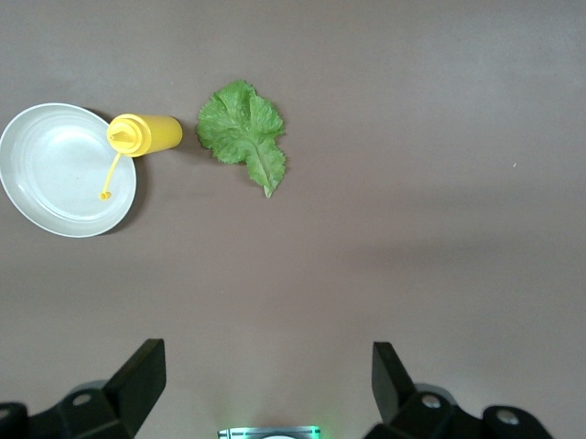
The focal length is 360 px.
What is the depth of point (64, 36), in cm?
48.9
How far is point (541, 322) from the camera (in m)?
0.624
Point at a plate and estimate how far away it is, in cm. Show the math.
Location: (58, 155)
Edges: (24, 110), (106, 230)
Size in pixels = sqrt((106 - 24)^2 + (230 - 110)^2) = 145 px
Physical size: about 19.9 cm
Distance = focal length * physical size / size in pixels = 360 * 19.9 / 145 = 49.4 cm
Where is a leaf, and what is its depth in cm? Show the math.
Location: (239, 127)
Edges: (208, 101), (284, 160)
Size in pixels = sqrt((284 - 208)^2 + (160 - 101)^2) = 96 px
Physical size: about 13.9 cm
Distance = focal length * physical size / size in pixels = 360 * 13.9 / 96 = 52.1 cm
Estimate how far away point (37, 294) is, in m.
0.596
